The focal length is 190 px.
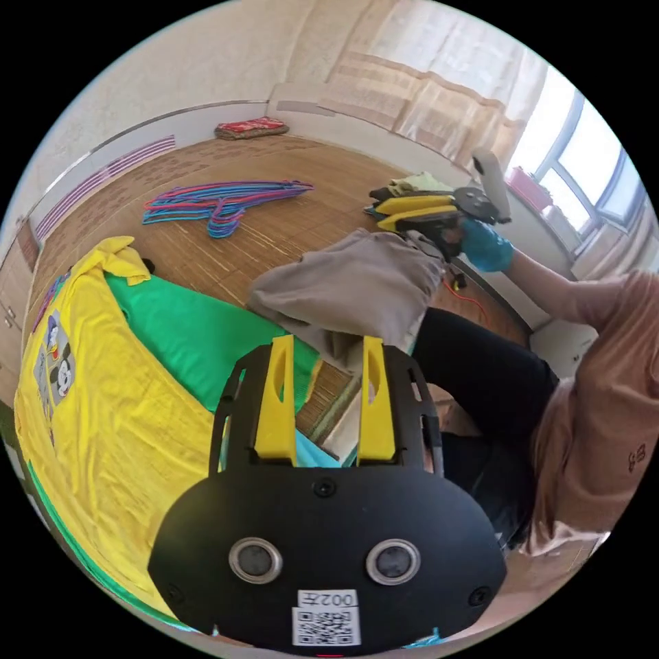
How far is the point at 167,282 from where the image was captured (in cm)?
25.9

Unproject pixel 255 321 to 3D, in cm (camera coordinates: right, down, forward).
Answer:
(-11.5, -2.1, 27.2)

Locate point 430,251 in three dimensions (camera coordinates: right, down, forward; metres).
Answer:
(0.270, -0.236, 0.476)

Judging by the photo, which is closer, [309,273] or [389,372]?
[389,372]

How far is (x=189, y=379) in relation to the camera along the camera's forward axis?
19.7cm

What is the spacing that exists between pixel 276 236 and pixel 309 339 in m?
0.28

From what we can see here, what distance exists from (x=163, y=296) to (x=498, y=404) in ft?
2.10

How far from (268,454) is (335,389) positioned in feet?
0.69

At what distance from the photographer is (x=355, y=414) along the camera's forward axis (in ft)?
0.84

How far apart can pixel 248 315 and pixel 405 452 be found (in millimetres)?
276

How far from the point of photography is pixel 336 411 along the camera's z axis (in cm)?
25.3

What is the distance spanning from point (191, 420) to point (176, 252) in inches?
14.41

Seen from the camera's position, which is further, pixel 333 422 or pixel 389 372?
pixel 333 422

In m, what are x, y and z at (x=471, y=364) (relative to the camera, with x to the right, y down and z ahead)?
(0.281, 0.057, 0.334)

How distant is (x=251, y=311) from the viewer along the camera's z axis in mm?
296

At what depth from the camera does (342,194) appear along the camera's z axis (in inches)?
23.86

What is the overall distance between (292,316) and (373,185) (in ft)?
2.79

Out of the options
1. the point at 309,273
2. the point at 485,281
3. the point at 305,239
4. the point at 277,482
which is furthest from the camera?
the point at 485,281

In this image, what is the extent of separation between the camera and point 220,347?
0.24 meters

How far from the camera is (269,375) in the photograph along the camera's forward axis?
90 millimetres

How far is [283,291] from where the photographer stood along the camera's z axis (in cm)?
28.5

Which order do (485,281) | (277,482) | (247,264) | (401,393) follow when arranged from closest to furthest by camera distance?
(277,482) → (401,393) → (247,264) → (485,281)

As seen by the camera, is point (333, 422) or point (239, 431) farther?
point (333, 422)
